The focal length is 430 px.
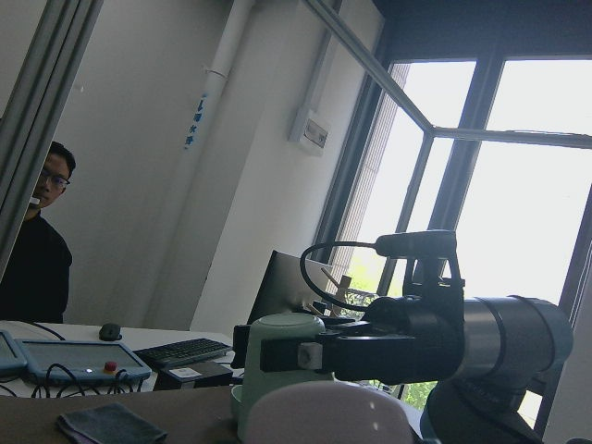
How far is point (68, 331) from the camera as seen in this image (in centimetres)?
134.2

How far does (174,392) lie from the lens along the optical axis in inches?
35.31

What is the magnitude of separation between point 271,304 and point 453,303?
0.82 meters

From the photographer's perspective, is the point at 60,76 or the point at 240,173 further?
the point at 240,173

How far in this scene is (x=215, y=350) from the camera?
155.9cm

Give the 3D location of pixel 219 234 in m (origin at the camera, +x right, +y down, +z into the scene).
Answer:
(-0.455, 0.059, 2.548)

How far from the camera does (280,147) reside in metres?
2.78

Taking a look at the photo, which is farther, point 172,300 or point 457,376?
point 172,300

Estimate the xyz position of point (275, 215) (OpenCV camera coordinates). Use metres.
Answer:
(-0.143, -0.064, 2.902)

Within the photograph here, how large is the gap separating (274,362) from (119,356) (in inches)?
41.59

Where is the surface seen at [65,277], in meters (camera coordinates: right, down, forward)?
(-0.920, 0.209, 1.710)

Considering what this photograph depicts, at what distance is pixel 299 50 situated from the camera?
2678 mm

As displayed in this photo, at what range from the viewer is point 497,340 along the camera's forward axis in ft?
1.29

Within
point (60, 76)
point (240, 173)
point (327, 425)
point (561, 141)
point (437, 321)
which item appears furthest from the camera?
point (240, 173)

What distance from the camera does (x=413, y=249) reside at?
0.40m

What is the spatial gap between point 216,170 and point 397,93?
62.50 inches

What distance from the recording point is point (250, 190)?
265.9 cm

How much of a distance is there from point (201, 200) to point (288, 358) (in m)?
2.46

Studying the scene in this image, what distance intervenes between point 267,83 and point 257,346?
243.6 centimetres

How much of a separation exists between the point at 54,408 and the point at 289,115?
7.640 feet

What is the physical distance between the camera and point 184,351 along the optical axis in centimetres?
144.2

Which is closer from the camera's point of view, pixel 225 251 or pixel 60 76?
pixel 60 76

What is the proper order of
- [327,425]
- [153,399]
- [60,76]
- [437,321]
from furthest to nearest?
[153,399] → [60,76] → [437,321] → [327,425]
